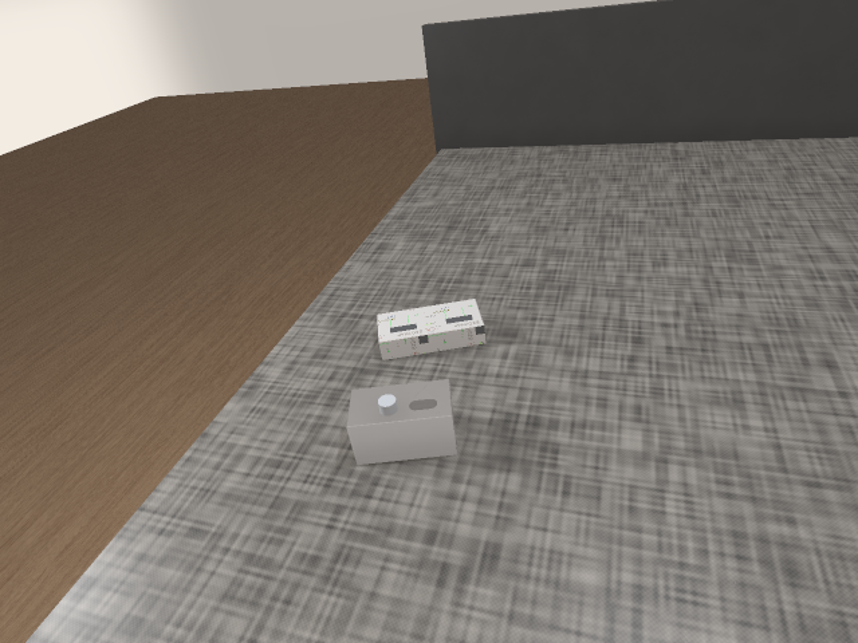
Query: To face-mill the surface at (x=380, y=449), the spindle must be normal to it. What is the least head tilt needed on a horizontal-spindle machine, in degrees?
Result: 0
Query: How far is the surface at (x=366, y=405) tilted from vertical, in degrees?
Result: 90
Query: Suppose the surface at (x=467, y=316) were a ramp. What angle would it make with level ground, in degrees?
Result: 0
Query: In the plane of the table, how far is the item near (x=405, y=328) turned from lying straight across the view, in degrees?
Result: 6
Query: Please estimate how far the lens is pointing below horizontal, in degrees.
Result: 34
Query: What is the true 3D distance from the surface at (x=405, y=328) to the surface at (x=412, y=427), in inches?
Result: 6
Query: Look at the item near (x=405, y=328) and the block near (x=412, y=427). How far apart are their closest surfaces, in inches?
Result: 3
